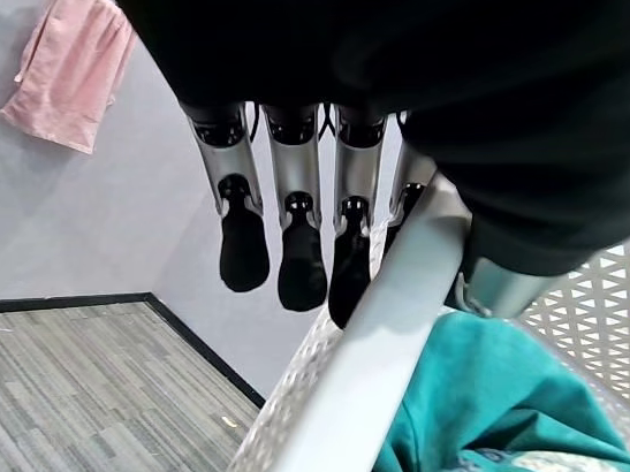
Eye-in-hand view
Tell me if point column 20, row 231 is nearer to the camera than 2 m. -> yes
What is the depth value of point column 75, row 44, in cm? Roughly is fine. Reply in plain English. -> Point column 75, row 44 appears at a camera distance of 83 cm.
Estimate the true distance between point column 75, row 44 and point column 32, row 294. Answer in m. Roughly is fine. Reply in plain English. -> The distance of point column 75, row 44 from point column 32, row 294 is about 0.74 m.
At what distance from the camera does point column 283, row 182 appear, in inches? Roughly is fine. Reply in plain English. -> The camera is separated from point column 283, row 182 by 5 in.
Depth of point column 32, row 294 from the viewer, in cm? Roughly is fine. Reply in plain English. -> The z-distance from the camera to point column 32, row 294 is 112 cm.
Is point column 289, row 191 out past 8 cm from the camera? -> yes
